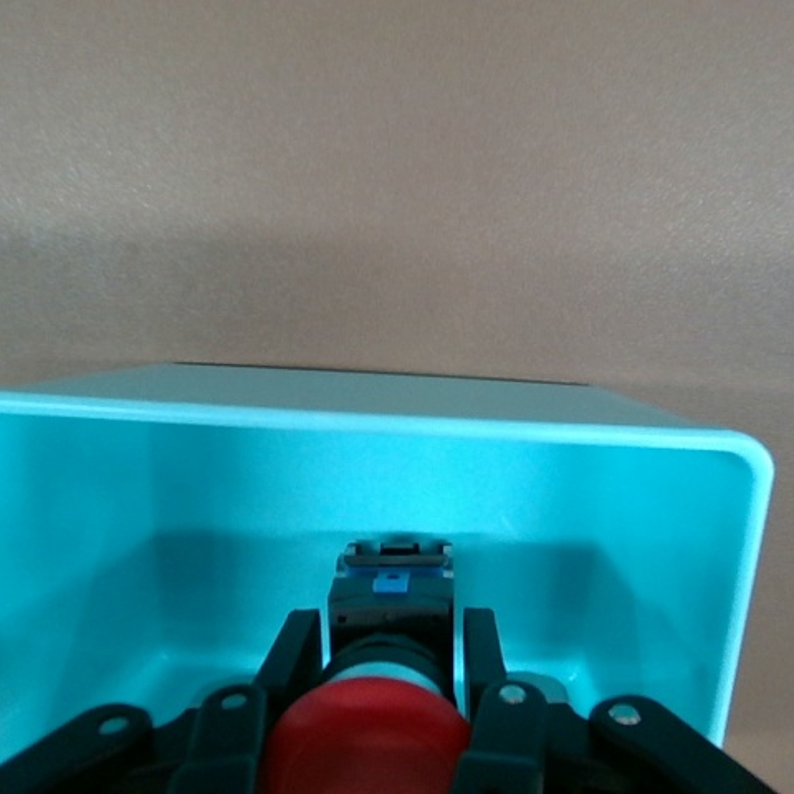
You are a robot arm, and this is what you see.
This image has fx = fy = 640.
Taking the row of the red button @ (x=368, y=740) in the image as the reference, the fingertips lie above it.
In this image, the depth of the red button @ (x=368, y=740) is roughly 108 mm.
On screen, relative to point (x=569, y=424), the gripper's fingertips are lower.
